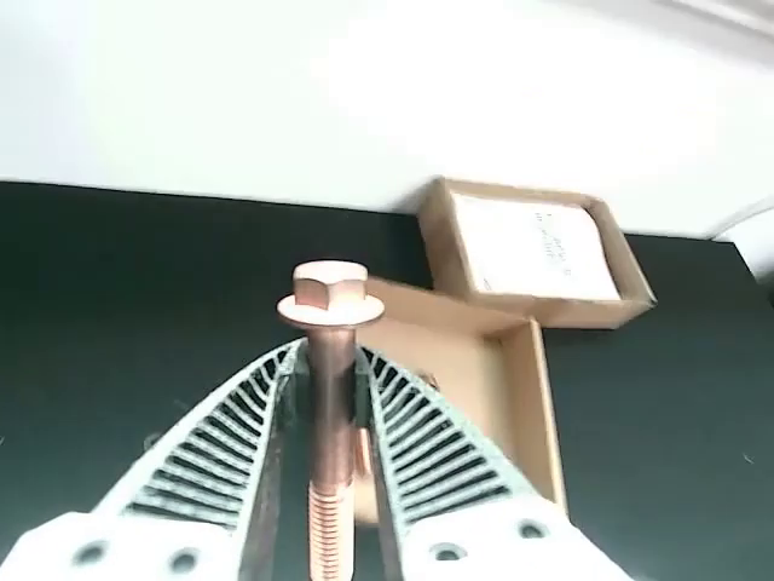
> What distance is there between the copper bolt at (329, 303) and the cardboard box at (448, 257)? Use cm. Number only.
31.7
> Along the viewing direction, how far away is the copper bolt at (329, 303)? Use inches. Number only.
4.9
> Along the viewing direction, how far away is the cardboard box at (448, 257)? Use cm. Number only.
43.3
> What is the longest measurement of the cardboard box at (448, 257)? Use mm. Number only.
189
